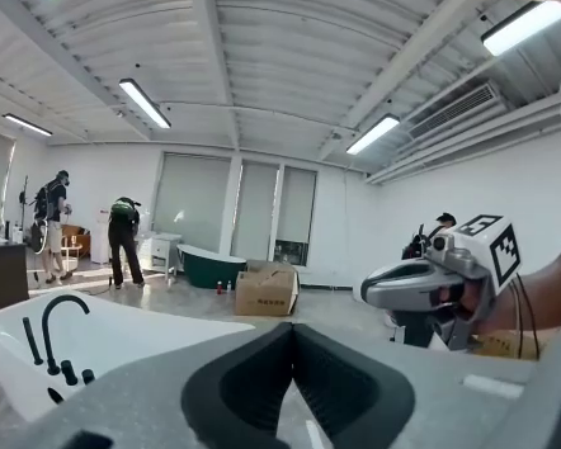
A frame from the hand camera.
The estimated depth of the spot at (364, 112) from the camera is 2.1 meters.
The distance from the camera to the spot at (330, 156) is 3.9 meters.
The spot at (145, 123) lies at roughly 3.2 meters from the camera.
